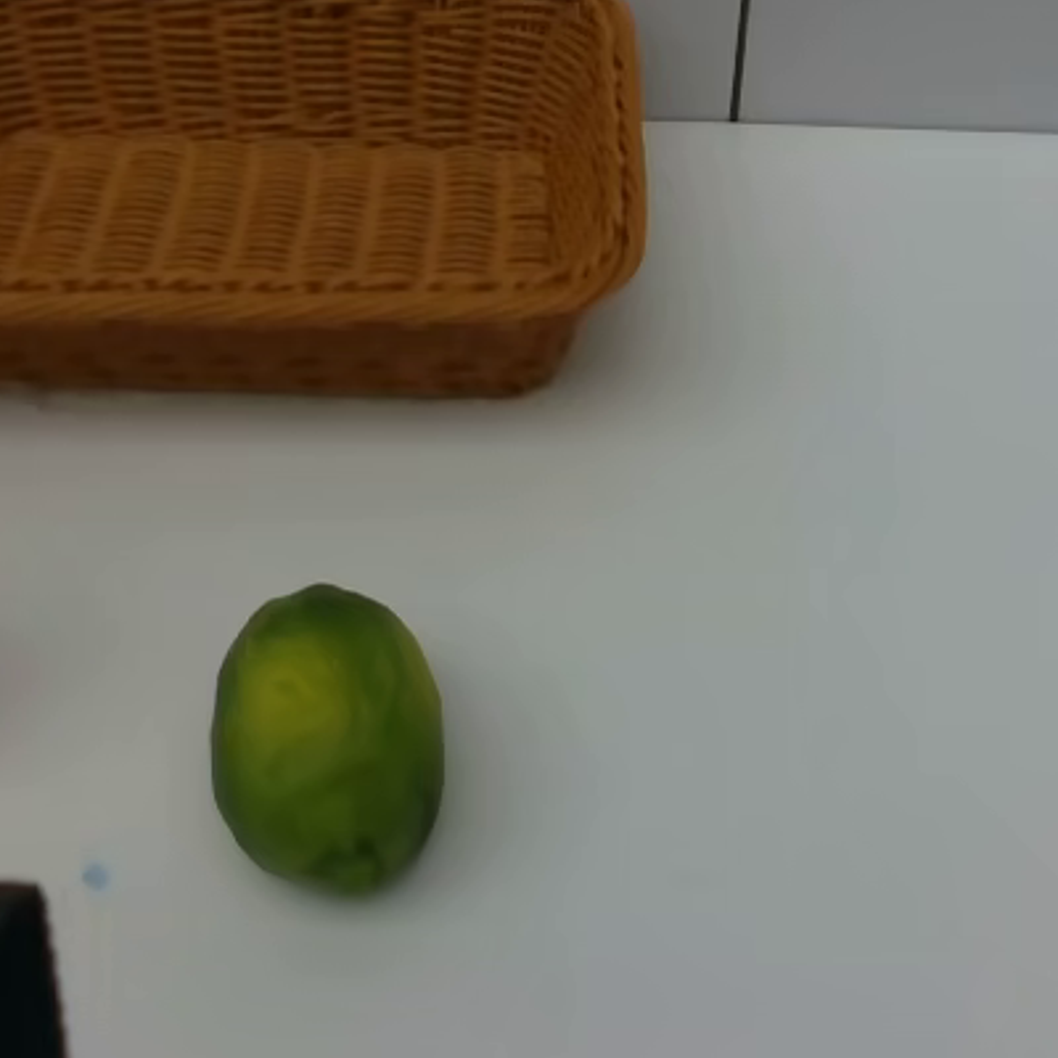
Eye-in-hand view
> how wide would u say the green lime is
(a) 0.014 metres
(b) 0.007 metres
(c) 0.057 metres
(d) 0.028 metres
c
